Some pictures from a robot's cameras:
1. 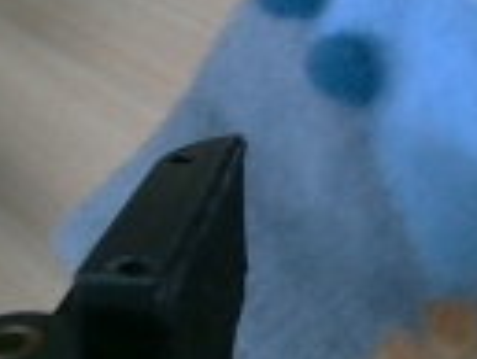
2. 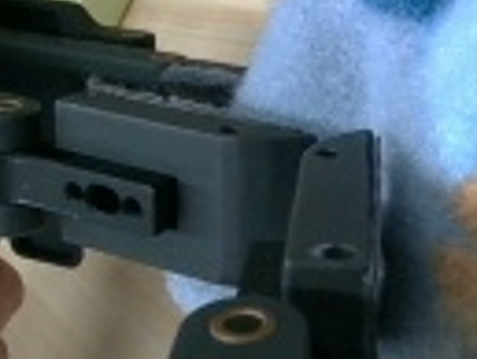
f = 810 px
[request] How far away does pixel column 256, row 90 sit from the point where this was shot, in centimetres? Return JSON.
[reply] {"result_cm": 12.0}
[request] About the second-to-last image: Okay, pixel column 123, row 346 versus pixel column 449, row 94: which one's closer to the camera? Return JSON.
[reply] {"result": "pixel column 123, row 346"}
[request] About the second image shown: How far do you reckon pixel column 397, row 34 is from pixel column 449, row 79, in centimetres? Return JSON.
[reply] {"result_cm": 1.2}
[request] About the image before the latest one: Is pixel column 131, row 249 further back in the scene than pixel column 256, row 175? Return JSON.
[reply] {"result": false}
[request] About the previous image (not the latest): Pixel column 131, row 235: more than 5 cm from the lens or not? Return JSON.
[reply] {"result": true}
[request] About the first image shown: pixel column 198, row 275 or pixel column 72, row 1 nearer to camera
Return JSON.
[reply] {"result": "pixel column 198, row 275"}
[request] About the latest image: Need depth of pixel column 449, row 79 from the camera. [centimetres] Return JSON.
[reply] {"result_cm": 9.4}
